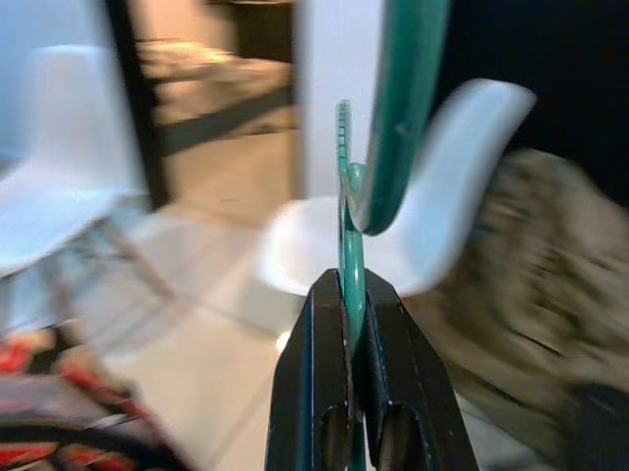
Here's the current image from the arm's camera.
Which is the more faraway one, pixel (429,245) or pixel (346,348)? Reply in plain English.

Of the pair pixel (429,245) and pixel (346,348), the one farther out is pixel (429,245).

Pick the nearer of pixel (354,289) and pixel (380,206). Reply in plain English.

Pixel (354,289) and pixel (380,206) differ in depth, and the closer of them is pixel (380,206).

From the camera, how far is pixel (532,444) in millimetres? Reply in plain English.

The range from the camera to pixel (532,444) is 914 mm.

